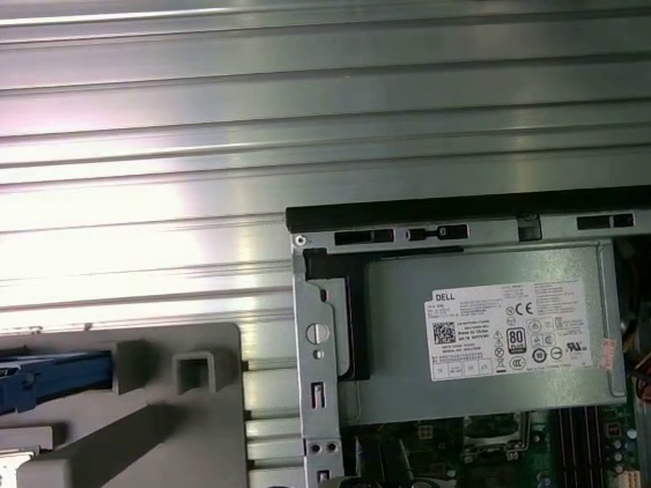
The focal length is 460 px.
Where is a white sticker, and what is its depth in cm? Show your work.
Pixel: (501, 328)
Opposite edges: (427, 336), (587, 322)
Apparent span = sqrt((587 - 427)^2 + (336 - 322)^2) = 161 px
Actual span ≈ 7.7 cm
Distance from the camera = focal length * actual span / apparent span = 460 * 7.7 / 161 = 22.0 cm
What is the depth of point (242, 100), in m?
0.382
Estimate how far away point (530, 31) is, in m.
0.390
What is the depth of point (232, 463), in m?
0.363
